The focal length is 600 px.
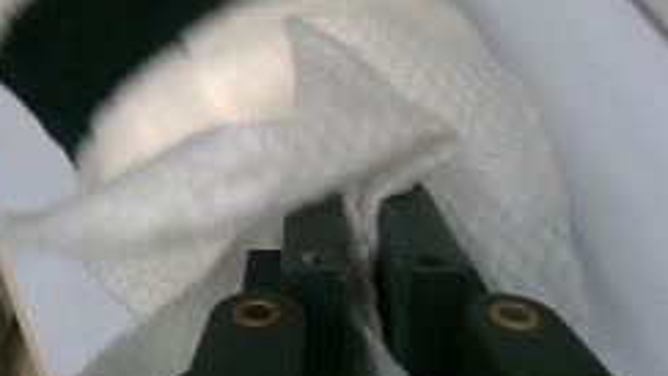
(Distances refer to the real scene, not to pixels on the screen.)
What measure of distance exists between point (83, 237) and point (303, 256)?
5.8cm

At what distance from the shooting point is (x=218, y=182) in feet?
0.34

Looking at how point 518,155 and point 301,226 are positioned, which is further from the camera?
point 518,155

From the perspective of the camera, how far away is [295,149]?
0.342ft

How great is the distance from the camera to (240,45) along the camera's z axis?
0.13m

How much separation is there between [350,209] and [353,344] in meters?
0.03

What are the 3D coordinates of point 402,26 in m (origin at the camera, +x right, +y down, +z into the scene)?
(0.015, -0.036, 0.133)

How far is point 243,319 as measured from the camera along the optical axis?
71 mm

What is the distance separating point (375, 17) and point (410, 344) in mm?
78

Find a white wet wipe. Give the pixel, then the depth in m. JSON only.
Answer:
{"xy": [314, 160], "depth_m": 0.104}

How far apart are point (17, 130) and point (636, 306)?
10.35 inches

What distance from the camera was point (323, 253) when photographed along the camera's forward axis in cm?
8.2

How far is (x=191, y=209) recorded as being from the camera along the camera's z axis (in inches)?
4.17

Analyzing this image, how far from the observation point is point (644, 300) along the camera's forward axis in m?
0.22

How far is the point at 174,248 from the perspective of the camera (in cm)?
11.4

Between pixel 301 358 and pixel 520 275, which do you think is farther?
pixel 520 275

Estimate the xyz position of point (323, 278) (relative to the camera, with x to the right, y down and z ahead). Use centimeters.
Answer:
(-0.2, 1.2, 7.8)

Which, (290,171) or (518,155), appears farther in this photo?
(518,155)
